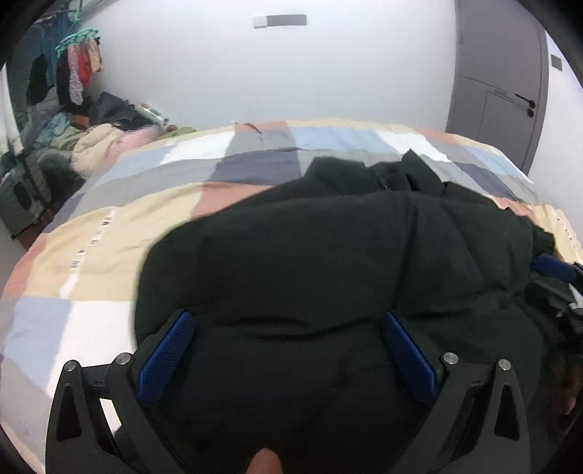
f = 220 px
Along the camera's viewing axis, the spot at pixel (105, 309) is 0.215 m out.
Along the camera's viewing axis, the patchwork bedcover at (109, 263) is 0.263 m out.
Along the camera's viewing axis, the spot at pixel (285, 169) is 0.408 m out.
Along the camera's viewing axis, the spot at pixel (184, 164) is 0.461 m out.
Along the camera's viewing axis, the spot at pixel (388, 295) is 0.120 m out.
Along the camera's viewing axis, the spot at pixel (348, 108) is 1.385 m out.
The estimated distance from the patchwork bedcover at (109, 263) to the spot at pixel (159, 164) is 0.325 m.
